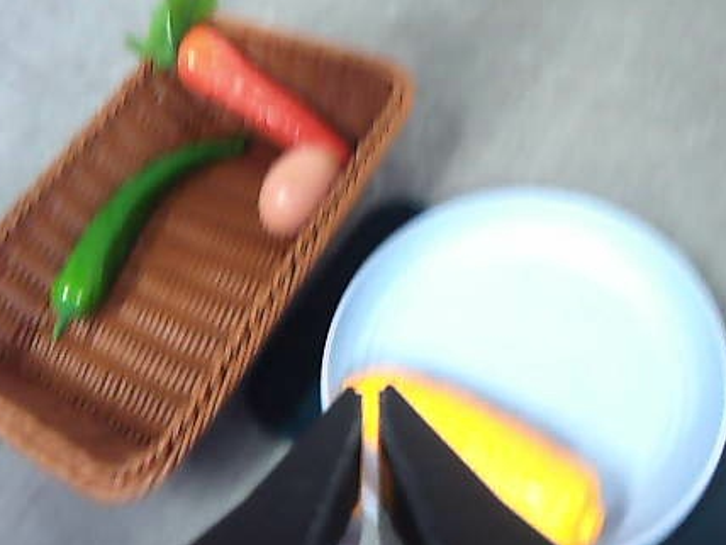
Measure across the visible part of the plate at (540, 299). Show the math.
Real size ≈ 20.0 cm
Edges: (378, 248), (718, 459)
Apparent size = √((718 − 378)² + (459 − 248)²) = 400 px
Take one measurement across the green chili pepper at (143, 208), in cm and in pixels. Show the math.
Real size ≈ 14.8 cm
Edges: (51, 307), (207, 141)
Apparent size = √((207 − 51)² + (307 − 141)²) = 228 px
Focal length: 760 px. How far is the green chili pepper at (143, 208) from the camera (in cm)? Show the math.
Depth = focal length × real size / apparent size = 760 × 14.8 / 228 = 49.3 cm
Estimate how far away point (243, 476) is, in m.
0.41
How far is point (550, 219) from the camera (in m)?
0.44
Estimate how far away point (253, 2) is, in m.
0.65
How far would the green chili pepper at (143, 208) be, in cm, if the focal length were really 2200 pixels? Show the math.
Depth = focal length × real size / apparent size = 2200 × 14.8 / 228 = 142.8 cm
